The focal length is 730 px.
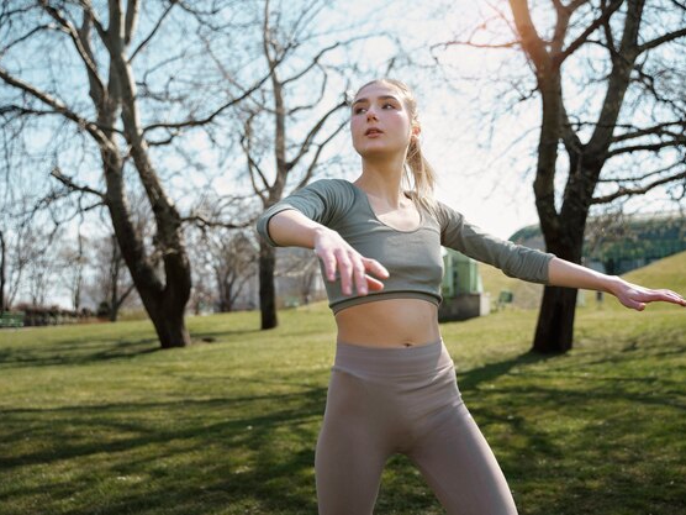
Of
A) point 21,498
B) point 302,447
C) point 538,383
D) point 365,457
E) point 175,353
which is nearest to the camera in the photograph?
point 365,457

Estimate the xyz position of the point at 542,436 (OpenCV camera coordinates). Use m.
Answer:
(2.03, 1.82, 7.44)

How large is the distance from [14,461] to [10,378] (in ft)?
23.8

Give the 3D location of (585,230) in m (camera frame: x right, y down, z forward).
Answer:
(4.75, -0.53, 14.28)

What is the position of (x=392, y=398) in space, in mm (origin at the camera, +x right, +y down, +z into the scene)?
(176, 494, 2575)

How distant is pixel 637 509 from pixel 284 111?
15808 millimetres

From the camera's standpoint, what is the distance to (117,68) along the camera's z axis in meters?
17.3

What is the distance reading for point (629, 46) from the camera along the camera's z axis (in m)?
12.5

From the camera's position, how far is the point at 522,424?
8013 millimetres

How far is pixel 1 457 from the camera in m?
7.27

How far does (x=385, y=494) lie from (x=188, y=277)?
1342 cm

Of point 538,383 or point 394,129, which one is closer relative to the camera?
point 394,129

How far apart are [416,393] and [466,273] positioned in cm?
2386

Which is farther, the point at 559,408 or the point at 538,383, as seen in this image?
the point at 538,383

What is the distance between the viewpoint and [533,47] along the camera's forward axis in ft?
36.1

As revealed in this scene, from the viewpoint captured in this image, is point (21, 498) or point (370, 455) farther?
point (21, 498)

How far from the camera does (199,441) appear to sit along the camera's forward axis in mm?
7675

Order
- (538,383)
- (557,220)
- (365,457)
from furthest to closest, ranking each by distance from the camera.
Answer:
(557,220)
(538,383)
(365,457)

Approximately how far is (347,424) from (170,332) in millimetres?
17118

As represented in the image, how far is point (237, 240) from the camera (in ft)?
84.3

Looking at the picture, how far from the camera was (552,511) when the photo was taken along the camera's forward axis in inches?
206

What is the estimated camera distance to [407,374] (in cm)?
260

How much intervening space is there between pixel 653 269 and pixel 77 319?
3349cm
